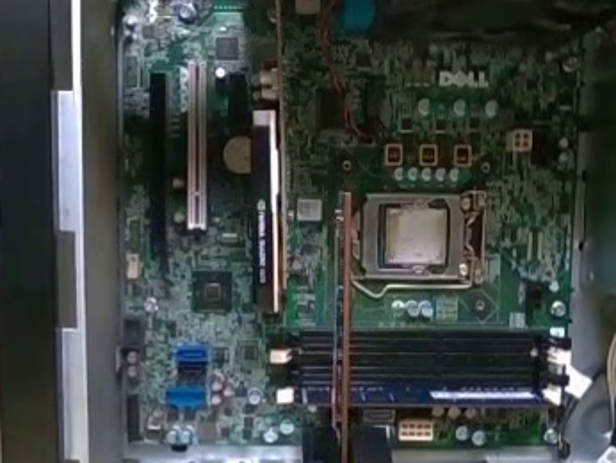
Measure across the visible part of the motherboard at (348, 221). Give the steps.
Actual size ≈ 24.2 cm
Edge pixels: (123, 221), (570, 221)
Size in pixels = 570 - 123 = 447 px
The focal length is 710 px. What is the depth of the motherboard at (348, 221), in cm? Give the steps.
Depth = focal length · actual size / size in pixels = 710 · 24.2 / 447 = 38.4 cm
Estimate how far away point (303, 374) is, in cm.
37.8
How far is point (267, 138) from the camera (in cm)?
30.6
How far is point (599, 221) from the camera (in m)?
0.373
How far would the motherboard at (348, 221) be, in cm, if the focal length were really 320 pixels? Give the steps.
Depth = focal length · actual size / size in pixels = 320 · 24.2 / 447 = 17.3 cm
